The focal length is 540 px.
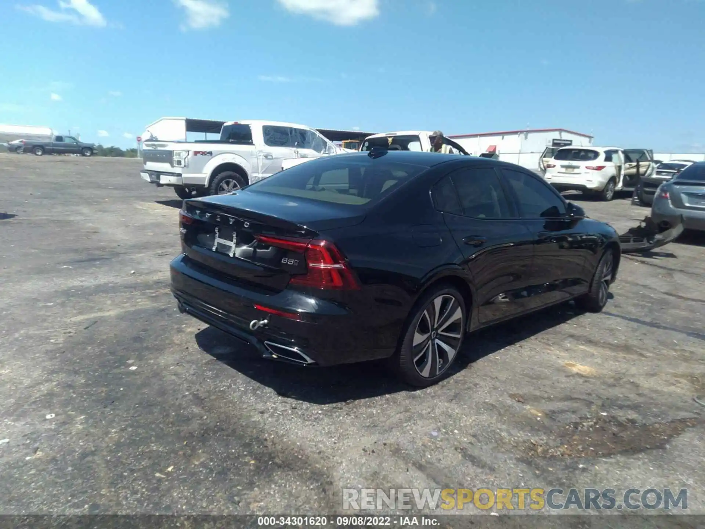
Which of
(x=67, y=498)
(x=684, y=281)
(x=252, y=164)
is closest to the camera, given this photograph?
(x=67, y=498)

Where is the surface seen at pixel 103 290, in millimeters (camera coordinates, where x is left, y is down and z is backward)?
(2677, 274, -5852)

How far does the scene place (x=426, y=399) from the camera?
12.3ft

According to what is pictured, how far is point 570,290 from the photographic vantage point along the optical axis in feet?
18.0

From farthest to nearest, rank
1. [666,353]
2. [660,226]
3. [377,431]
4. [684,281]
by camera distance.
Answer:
[660,226] > [684,281] > [666,353] > [377,431]

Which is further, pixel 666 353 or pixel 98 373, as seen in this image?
pixel 666 353

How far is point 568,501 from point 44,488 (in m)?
2.59

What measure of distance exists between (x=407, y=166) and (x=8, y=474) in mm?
3207

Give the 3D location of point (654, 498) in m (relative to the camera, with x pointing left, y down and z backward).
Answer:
(-1.57, 1.21, -2.83)

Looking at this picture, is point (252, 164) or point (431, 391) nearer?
point (431, 391)

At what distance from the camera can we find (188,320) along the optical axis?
4.96m

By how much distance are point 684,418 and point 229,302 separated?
3.17 m

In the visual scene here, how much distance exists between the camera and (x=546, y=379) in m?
4.20

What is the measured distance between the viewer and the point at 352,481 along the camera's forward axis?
2.79 m

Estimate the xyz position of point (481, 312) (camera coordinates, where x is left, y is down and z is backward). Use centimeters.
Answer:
(-102, 38, -430)

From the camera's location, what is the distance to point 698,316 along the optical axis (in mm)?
6133

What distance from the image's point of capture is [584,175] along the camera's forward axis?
17.5 meters

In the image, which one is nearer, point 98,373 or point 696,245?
point 98,373

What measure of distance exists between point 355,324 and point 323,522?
1.17 meters

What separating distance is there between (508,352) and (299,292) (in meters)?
2.31

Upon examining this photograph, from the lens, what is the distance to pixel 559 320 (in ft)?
19.0

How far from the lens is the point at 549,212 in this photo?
5.14 m

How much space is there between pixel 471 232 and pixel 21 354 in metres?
3.53
